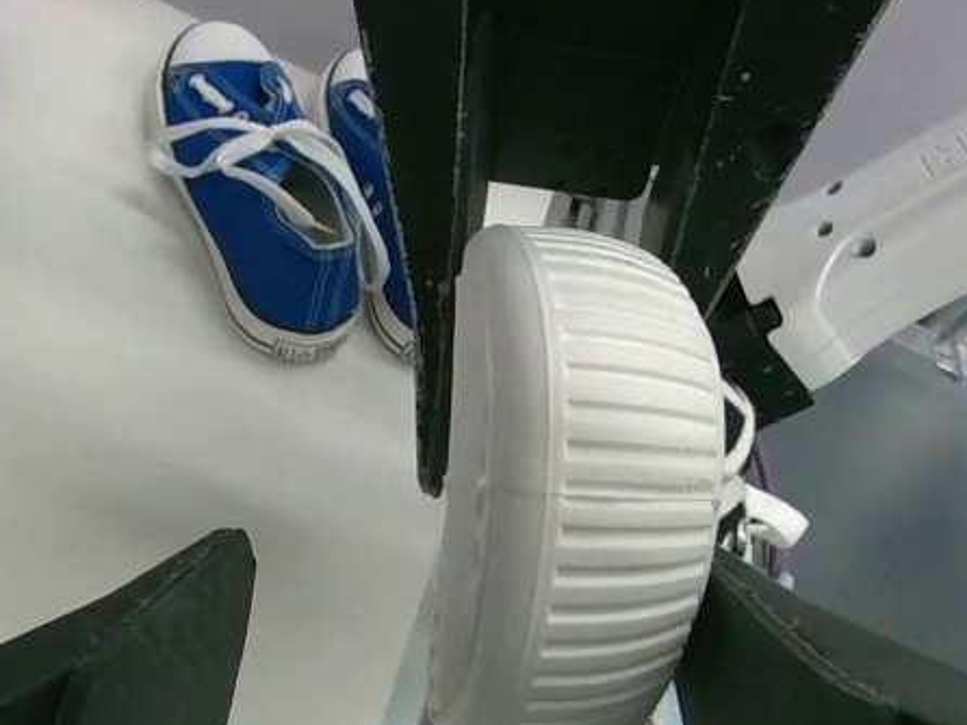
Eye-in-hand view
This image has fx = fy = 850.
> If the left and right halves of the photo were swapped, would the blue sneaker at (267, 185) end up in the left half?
no
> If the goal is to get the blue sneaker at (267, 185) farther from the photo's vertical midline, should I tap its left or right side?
right
